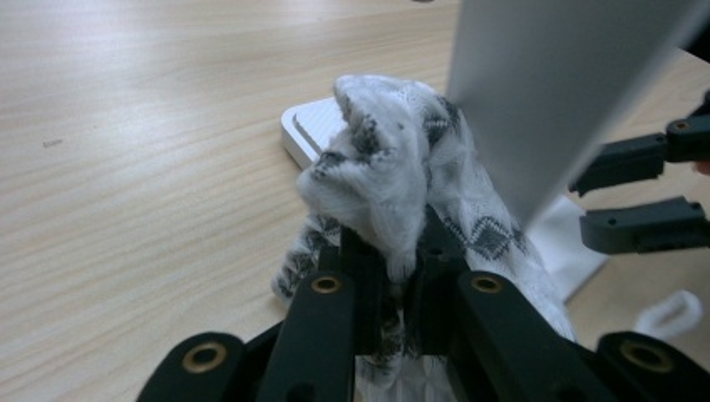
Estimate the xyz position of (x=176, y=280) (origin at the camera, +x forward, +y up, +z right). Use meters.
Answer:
(0.159, -0.035, -0.078)

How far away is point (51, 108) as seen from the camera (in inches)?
8.40

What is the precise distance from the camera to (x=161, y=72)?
0.821 feet

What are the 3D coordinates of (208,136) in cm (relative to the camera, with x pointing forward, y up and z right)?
(21.8, 3.9, -8.8)

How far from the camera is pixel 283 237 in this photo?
181mm

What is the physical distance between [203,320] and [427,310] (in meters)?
0.11

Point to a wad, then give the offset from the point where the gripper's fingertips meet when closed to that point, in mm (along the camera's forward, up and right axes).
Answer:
(394,178), offset (-40, 12, -2)

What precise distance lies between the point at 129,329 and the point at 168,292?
1.9 cm

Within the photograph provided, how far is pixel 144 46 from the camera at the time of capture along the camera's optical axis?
268 mm

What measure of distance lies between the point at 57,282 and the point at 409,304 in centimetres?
15.3

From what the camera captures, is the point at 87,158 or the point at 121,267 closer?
the point at 121,267

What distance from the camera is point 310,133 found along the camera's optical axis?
0.20 meters

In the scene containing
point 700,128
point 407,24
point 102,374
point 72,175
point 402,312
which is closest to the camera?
point 402,312

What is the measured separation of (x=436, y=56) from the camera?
0.33 m

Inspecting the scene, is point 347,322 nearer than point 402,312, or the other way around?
point 347,322

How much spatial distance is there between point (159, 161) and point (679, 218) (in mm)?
242

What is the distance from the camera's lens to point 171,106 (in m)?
0.23

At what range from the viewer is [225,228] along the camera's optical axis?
17.9cm
